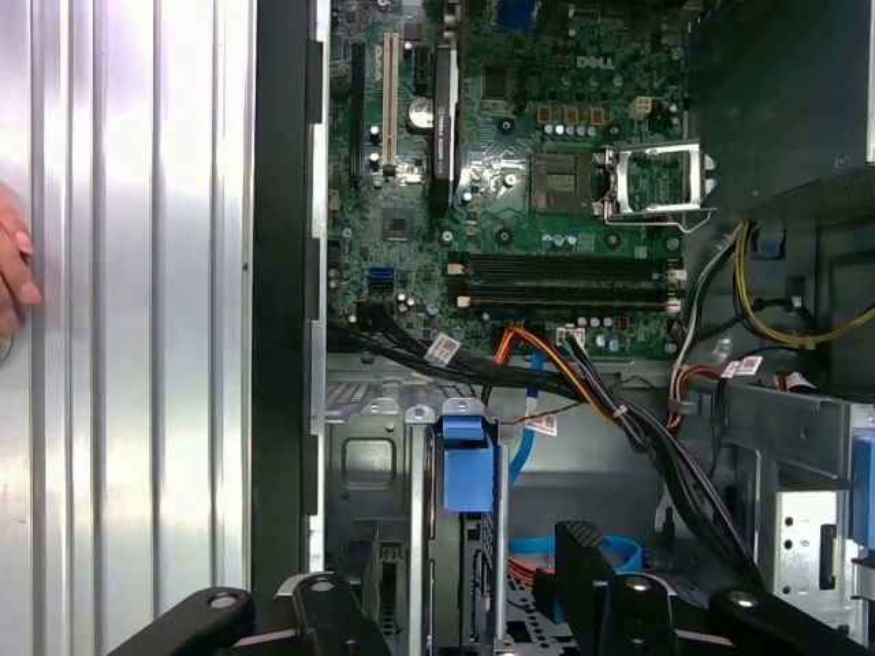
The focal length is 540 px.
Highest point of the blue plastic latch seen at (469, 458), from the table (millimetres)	160
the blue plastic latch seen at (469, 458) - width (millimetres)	21
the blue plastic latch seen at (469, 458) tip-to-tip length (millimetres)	40
